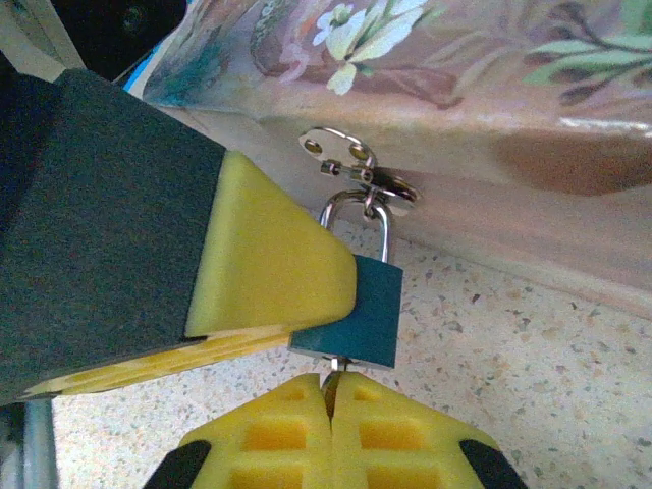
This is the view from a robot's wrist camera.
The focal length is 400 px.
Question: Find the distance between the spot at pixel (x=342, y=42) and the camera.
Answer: 9.3 cm

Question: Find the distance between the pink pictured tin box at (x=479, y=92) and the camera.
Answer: 6.2 cm

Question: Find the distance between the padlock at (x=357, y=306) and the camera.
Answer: 9.3 cm

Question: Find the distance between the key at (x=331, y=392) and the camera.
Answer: 8.1 cm

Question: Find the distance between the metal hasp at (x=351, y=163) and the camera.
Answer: 9.4 cm

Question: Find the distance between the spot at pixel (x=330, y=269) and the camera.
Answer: 8.8 cm

